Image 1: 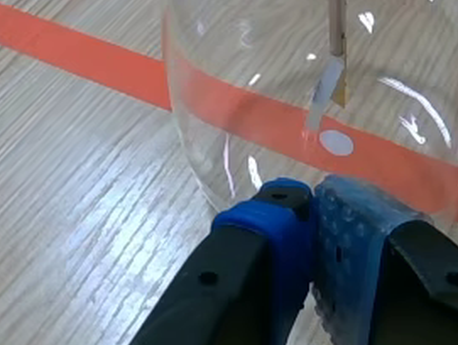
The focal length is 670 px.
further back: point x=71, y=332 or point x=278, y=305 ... point x=71, y=332
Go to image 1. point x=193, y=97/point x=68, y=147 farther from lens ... point x=68, y=147
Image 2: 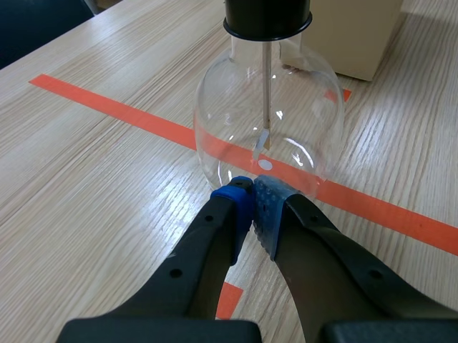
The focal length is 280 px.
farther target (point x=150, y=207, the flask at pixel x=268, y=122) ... point x=150, y=207
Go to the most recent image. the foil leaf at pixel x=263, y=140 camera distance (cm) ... 15
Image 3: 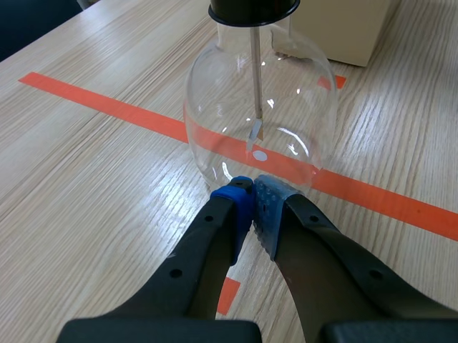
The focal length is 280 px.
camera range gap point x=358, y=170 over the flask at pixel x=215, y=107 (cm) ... 6
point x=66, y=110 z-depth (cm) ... 28
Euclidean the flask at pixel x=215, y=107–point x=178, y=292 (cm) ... 10
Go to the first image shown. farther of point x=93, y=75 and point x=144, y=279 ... point x=93, y=75
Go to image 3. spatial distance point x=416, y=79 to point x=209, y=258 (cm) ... 27
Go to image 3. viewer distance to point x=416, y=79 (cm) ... 26
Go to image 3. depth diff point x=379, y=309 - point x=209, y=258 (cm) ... -2
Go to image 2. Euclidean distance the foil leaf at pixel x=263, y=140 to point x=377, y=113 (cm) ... 16
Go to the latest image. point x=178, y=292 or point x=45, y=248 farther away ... point x=45, y=248
